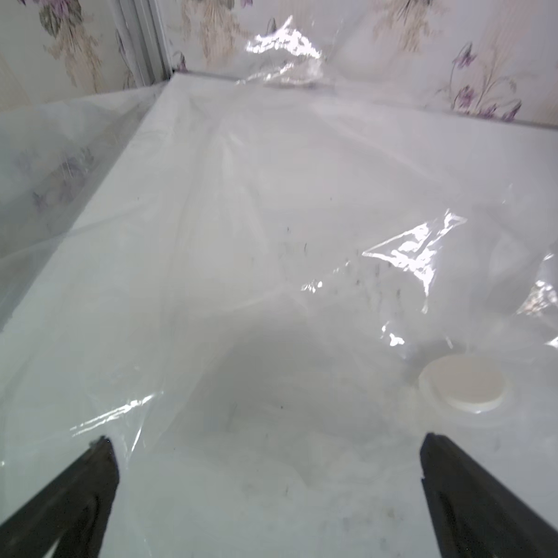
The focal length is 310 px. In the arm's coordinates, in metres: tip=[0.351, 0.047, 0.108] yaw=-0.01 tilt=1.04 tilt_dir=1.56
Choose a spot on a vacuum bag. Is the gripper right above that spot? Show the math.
Vacuum bag: at (267, 242)
Going straight down, the gripper lands at: (276, 469)
Error right in the picture ≈ -0.006 m
Error up in the picture ≈ 0.161 m
Picture right, in the arm's axes = (cos(yaw), sin(yaw)) = (cos(-0.01), sin(-0.01)) = (1.000, -0.010)
Picture up, in the arm's axes = (-sin(yaw), cos(yaw)) = (0.010, 1.000)
Move = error right × picture right + error up × picture up = -0.006 × (1.000, -0.010) + 0.161 × (0.010, 1.000) = (-0.004, 0.161) m
Goal = tip + move = (0.351, 0.047) + (-0.004, 0.161) = (0.347, 0.208) m
Distance to move = √((-0.004)² + 0.161²) = 0.161 m
Lined up (within 0.02 m)? 0.161 ≥ 0.02, so no
